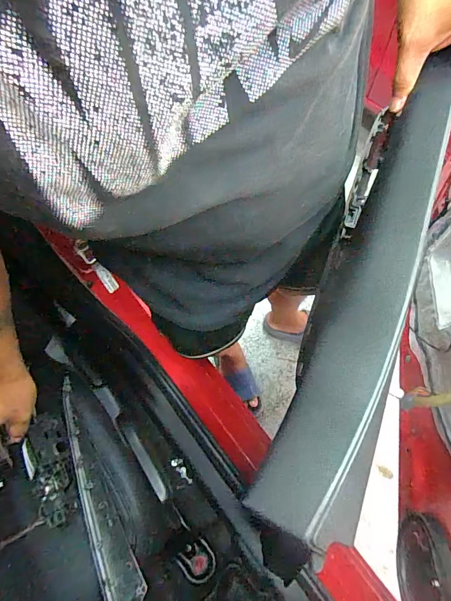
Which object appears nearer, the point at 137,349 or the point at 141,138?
the point at 141,138

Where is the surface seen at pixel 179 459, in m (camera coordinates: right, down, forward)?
(-0.107, 0.375, 0.865)

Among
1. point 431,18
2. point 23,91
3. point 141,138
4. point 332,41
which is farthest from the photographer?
point 431,18

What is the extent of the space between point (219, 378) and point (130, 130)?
32.75 inches

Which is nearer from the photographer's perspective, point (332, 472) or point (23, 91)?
point (23, 91)

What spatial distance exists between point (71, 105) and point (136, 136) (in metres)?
0.039

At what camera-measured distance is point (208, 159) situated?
0.274m

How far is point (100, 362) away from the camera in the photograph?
2.796 ft

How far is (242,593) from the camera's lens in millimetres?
753

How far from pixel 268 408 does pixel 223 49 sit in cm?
113.1

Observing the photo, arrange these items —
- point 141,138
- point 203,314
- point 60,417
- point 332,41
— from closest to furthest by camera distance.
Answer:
point 141,138 < point 332,41 < point 203,314 < point 60,417

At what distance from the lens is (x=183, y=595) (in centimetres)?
72.5

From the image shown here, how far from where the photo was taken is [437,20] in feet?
0.983

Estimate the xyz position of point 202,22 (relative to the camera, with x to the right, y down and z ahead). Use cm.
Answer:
(-1.3, -15.5, 19.3)

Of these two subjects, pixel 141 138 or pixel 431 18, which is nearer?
pixel 141 138

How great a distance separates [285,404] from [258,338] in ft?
0.808

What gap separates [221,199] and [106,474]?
21.41 inches

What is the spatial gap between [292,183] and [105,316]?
653 mm

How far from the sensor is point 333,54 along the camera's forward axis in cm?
25.7

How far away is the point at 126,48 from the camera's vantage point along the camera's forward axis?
0.621 ft

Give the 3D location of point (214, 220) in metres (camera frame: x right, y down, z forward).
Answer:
(-0.009, -0.074, 0.327)

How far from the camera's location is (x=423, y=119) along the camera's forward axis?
317mm

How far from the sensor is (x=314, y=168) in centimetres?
31.4
